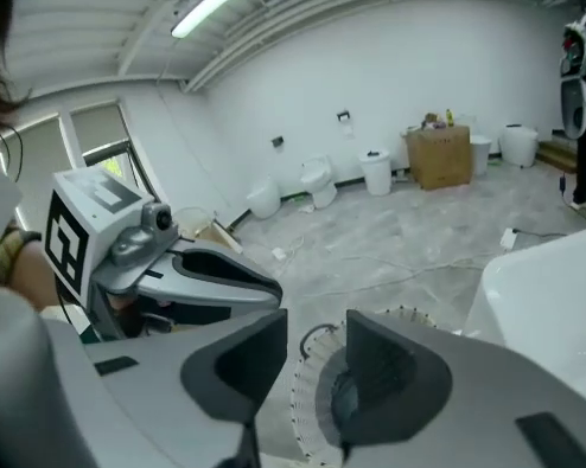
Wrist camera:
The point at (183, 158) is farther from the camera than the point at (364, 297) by 4 feet.
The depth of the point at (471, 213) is 3 feet.
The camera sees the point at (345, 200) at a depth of 7 feet.
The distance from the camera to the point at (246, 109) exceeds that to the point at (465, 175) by 4 feet.
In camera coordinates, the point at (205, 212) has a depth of 9 feet.
